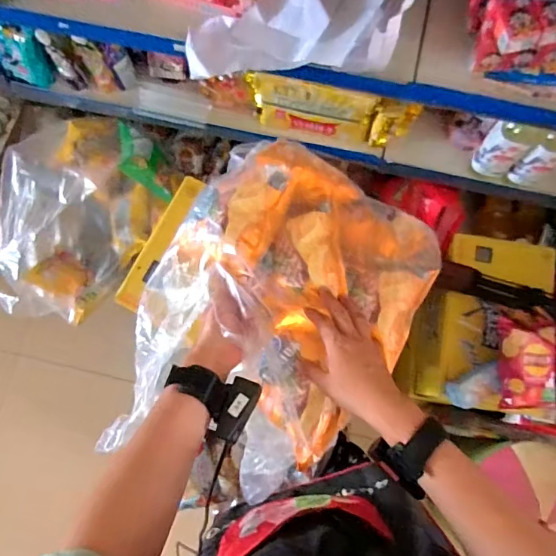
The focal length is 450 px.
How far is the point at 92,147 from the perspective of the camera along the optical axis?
3.771 feet

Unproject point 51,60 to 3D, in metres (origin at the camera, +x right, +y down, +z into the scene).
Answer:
(-0.527, -0.506, 1.057)

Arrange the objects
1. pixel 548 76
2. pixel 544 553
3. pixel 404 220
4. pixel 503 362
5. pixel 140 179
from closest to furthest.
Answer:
pixel 544 553 → pixel 404 220 → pixel 548 76 → pixel 503 362 → pixel 140 179

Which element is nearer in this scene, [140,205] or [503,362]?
[503,362]

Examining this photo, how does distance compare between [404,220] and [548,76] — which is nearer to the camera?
[404,220]

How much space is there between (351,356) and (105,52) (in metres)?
0.877

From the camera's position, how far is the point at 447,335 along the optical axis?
107.3 centimetres

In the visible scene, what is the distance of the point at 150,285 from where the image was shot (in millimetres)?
677

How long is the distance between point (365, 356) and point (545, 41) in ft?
1.872

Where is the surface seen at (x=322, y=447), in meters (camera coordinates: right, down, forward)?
(0.056, 0.214, 0.573)

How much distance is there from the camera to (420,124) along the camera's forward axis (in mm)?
1024

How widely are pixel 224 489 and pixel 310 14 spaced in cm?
102.0

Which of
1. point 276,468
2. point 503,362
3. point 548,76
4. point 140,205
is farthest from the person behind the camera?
point 140,205

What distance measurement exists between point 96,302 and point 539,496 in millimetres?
1151

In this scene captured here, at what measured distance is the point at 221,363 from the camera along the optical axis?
0.537 m

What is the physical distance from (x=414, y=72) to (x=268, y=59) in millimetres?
260

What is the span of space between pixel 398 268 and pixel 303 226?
14.4cm

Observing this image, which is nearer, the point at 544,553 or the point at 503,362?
the point at 544,553

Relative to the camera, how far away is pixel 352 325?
54.9 cm

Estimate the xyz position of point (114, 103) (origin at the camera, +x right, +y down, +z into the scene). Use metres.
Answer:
(-0.406, -0.432, 1.123)

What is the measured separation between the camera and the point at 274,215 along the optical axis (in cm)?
61.8

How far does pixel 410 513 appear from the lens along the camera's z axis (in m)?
0.581

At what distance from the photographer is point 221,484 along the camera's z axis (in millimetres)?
1095
